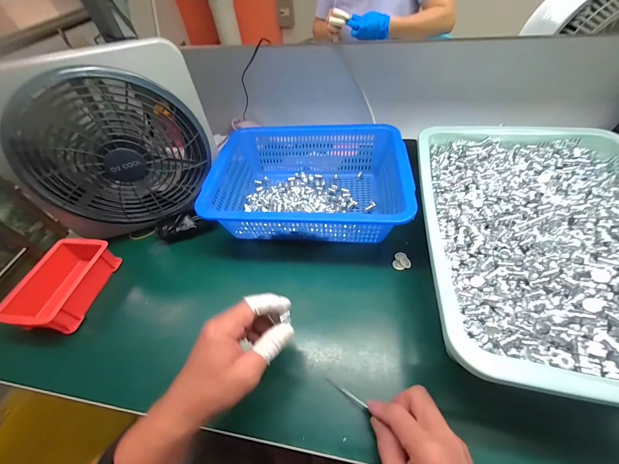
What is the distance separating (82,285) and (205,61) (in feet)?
1.714

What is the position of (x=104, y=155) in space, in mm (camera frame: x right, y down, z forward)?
(-321, -119, 409)

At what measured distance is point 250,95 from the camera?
674 millimetres

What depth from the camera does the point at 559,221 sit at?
36.6 centimetres

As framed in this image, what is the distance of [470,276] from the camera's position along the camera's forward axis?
1.128ft

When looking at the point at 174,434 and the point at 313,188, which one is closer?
the point at 174,434

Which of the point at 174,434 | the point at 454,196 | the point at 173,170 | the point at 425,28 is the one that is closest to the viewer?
the point at 174,434

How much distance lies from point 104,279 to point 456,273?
1.868 ft

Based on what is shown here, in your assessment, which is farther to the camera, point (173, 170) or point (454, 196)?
point (173, 170)

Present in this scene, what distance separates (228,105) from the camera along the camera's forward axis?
2.256 ft

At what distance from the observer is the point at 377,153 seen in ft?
1.850

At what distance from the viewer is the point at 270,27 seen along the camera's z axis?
207.8 centimetres

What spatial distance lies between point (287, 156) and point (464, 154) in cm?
35.2

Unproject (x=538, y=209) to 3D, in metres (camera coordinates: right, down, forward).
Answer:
(0.326, -0.032, 0.374)

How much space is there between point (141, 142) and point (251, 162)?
220 millimetres

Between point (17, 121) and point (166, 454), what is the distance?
0.452 metres

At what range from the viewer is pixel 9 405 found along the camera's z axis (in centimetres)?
111.0

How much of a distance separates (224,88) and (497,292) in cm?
70.7

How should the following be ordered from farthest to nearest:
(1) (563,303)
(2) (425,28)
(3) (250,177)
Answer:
(2) (425,28), (3) (250,177), (1) (563,303)

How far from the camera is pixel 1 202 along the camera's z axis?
1.138 m

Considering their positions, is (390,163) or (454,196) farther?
(390,163)

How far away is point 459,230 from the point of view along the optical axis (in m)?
0.378

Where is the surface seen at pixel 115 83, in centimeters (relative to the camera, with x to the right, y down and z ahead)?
(-28.9, -22.1, 38.9)
